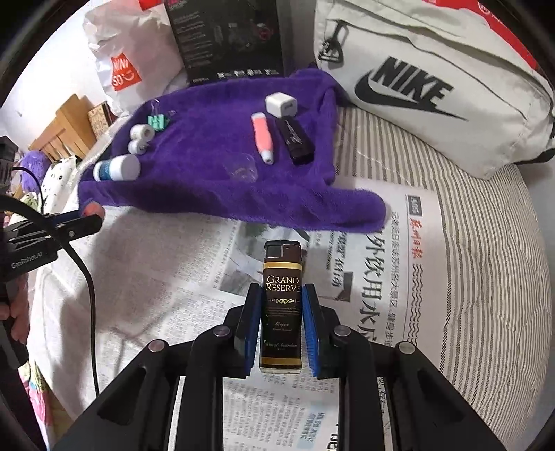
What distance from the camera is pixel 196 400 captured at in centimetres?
4.2

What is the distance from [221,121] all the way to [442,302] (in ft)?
1.048

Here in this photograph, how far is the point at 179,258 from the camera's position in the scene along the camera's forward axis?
170 millimetres

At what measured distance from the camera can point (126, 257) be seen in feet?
0.577

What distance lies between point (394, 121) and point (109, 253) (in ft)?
1.244

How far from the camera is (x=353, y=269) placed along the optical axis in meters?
0.150

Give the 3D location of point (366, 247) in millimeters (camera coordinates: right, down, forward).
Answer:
(65, 9, 156)

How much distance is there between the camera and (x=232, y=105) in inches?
10.52

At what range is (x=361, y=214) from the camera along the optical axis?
0.481ft

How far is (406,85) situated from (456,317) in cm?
24.0

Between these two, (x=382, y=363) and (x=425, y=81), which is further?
(x=425, y=81)

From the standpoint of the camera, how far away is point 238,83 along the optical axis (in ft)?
0.823

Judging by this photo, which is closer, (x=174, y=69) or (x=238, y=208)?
(x=238, y=208)

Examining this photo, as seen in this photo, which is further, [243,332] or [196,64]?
[196,64]

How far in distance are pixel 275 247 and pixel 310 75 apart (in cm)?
25.1

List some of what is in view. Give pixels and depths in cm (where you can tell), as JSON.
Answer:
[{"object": "striped bedding", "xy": [486, 243]}, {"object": "brown Grand Reserve lighter", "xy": [282, 305], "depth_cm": 11.2}]

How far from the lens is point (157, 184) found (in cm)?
16.4

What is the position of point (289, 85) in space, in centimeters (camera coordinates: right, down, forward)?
(1.0, -20.5, 23.9)
